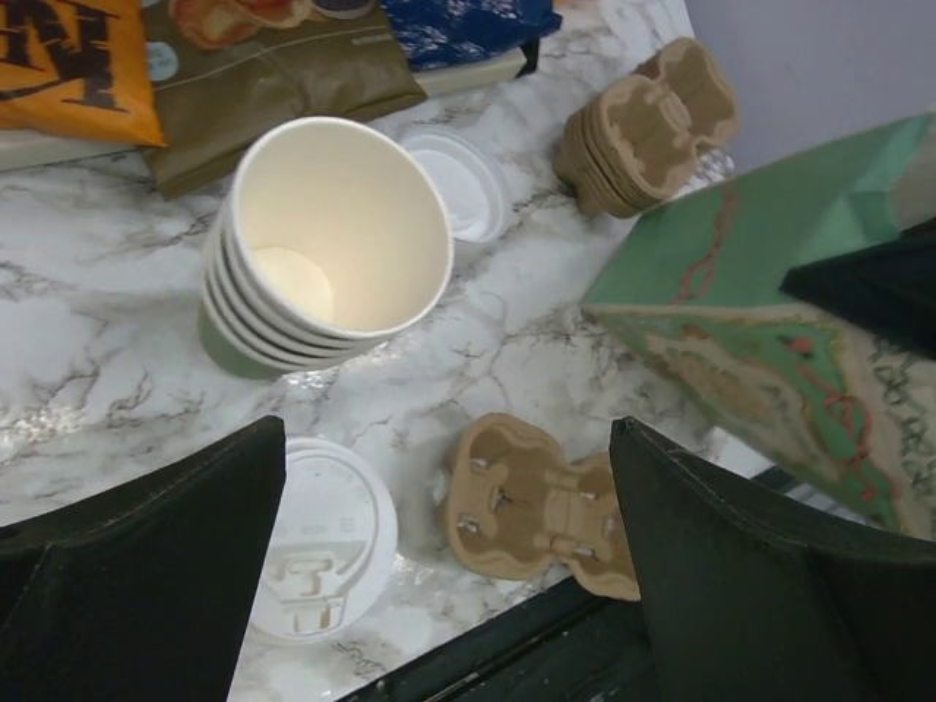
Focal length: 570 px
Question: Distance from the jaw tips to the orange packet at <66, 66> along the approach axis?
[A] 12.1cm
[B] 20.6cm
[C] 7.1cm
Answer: B

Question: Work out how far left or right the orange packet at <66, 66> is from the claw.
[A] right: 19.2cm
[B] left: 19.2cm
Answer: B

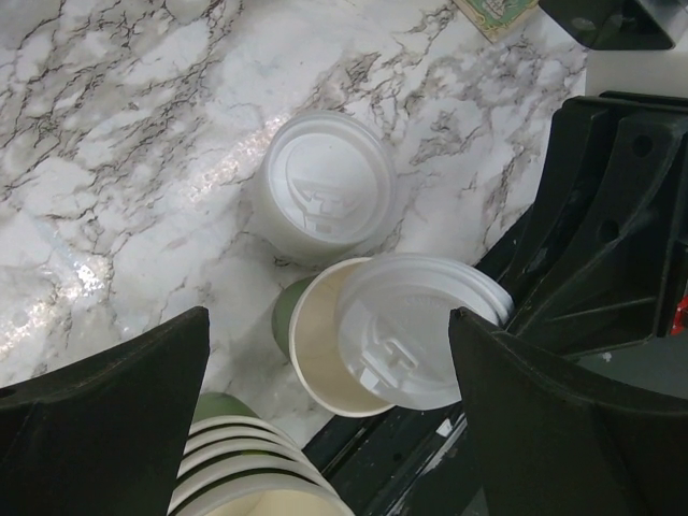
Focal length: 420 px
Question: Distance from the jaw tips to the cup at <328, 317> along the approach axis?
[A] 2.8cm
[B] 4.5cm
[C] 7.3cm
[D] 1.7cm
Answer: B

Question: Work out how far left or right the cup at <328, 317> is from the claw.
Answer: left: 0.4cm

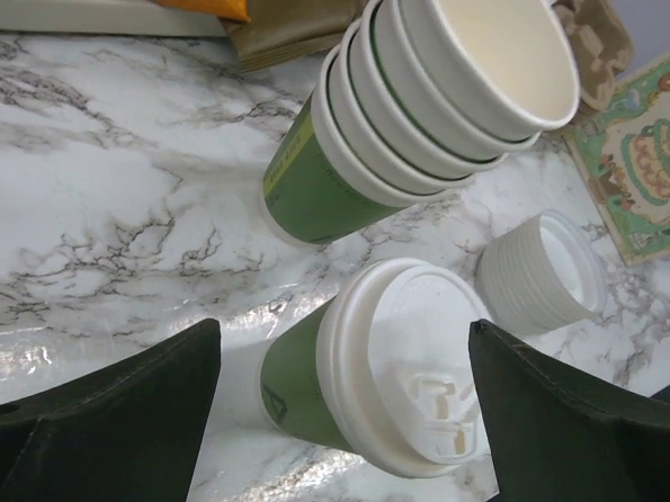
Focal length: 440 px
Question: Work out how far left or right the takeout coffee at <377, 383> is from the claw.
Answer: right: 1.1cm

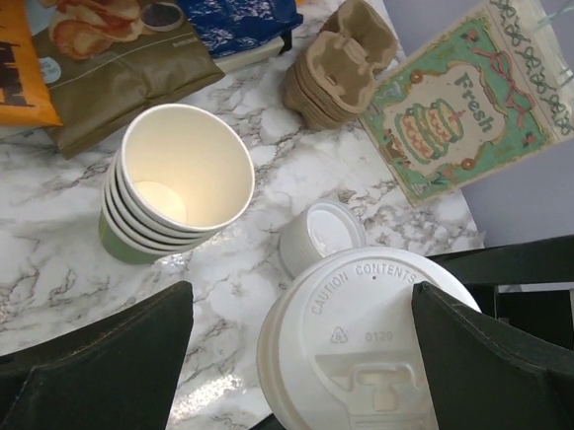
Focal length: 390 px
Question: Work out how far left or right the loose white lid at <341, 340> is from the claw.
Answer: right: 1.5cm

